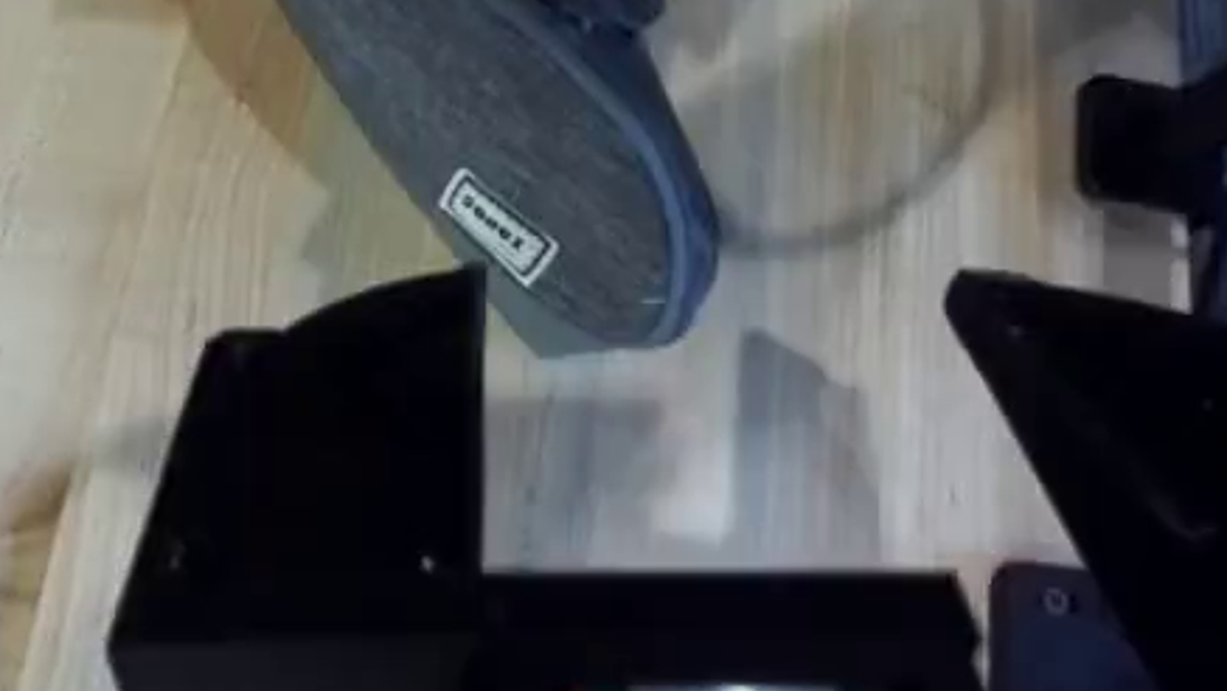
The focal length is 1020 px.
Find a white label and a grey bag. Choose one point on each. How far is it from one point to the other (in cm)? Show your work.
White label: at (518, 245), depth ≈ 29.7 cm
Grey bag: at (492, 80), depth ≈ 27.0 cm
Offset in the image plane ≈ 4.5 cm
Depth offset = 29.7 - 27.0 = 2.7 cm
Distance = sqrt(offset in the image plane^2 + depth offset^2) = sqrt(4.5^2 + 2.7^2) = 5.2 cm
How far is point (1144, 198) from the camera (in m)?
0.359
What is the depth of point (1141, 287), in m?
0.357
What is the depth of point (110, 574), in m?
0.301
